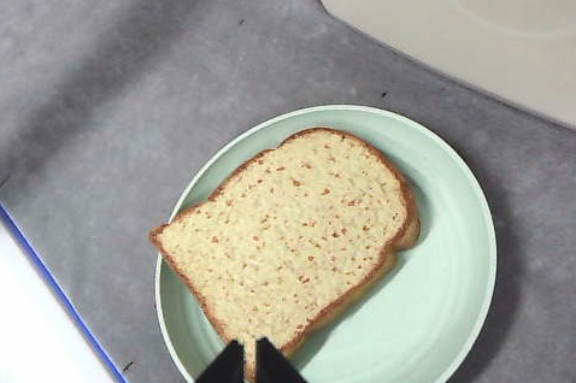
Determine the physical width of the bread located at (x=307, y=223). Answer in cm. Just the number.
13.7

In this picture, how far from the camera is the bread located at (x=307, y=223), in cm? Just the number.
31.7

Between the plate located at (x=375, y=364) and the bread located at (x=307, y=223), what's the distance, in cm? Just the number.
8.7

